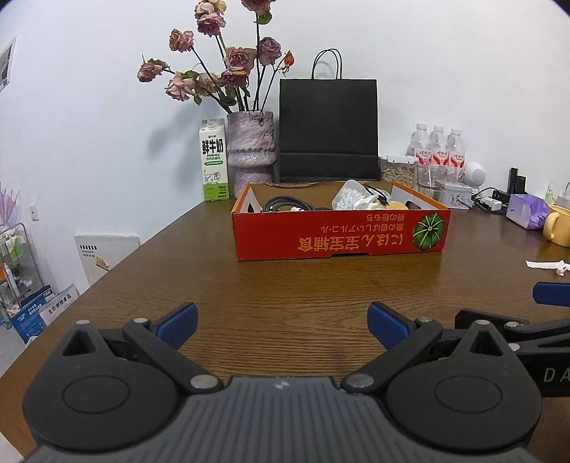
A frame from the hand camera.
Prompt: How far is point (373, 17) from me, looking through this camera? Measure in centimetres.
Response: 56.5 centimetres.

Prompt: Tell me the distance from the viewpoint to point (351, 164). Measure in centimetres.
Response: 64.7 centimetres.

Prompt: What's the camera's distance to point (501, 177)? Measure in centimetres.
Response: 68.8 centimetres.

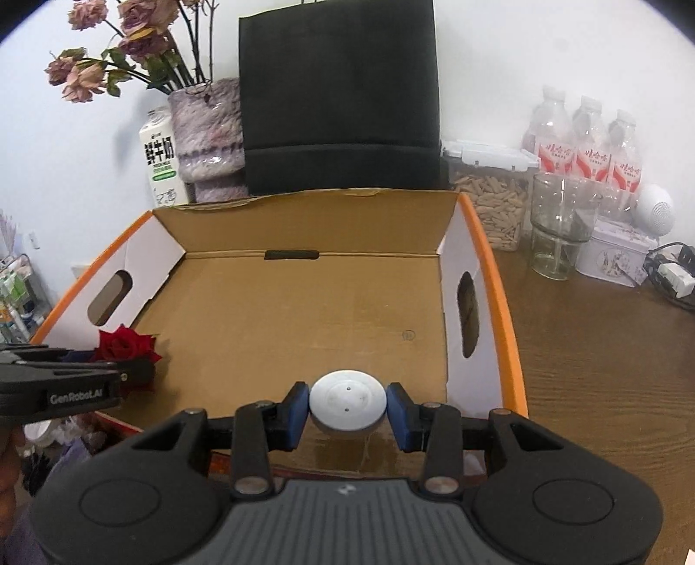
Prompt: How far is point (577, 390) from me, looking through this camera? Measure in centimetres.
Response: 19.6 centimetres.

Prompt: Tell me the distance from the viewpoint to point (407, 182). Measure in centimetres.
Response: 35.1 centimetres.

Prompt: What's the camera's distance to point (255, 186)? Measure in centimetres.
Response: 40.6 centimetres.

